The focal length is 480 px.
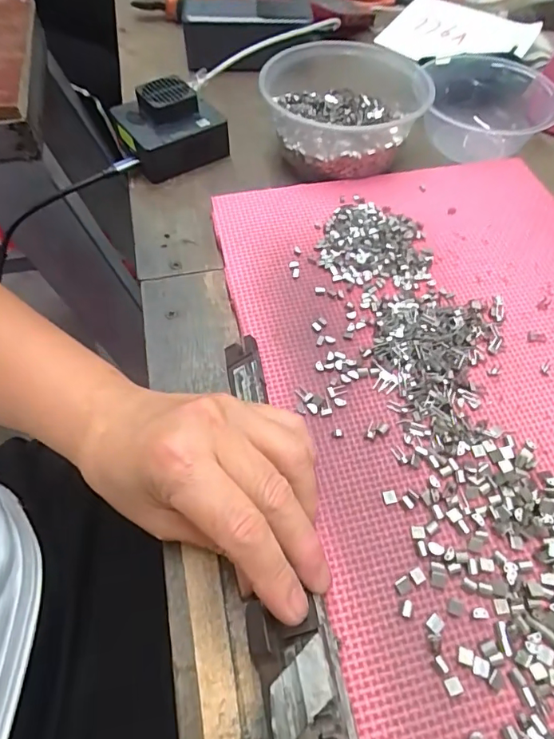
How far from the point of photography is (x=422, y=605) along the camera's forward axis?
225mm

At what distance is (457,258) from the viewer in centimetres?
34.1

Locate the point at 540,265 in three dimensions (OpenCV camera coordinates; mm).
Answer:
(189, -75, 340)

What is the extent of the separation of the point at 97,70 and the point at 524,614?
1.08 metres

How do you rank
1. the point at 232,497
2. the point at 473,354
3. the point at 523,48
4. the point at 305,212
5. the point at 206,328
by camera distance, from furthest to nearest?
the point at 523,48, the point at 305,212, the point at 206,328, the point at 473,354, the point at 232,497

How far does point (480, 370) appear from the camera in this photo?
0.29 metres

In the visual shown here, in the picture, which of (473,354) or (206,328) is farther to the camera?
(206,328)

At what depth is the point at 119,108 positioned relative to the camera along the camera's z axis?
40.3 cm

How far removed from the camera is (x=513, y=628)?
21.9cm

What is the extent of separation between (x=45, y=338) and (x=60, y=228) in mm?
432

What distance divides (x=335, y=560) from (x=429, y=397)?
105 mm

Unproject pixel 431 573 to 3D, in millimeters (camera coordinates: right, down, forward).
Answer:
(73, 96, 231)

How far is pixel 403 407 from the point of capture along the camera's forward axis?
0.28 meters

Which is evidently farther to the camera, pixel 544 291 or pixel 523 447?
pixel 544 291

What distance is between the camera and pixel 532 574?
0.761ft

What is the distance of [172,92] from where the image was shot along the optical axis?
0.40 meters

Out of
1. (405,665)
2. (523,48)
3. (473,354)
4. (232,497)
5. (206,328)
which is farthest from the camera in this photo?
(523,48)

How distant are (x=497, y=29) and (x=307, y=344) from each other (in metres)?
0.49

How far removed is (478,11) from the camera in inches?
21.05

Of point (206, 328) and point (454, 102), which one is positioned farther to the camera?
point (454, 102)

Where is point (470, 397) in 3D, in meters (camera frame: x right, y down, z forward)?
(0.113, 0.016, 0.280)

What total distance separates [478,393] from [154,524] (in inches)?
7.54
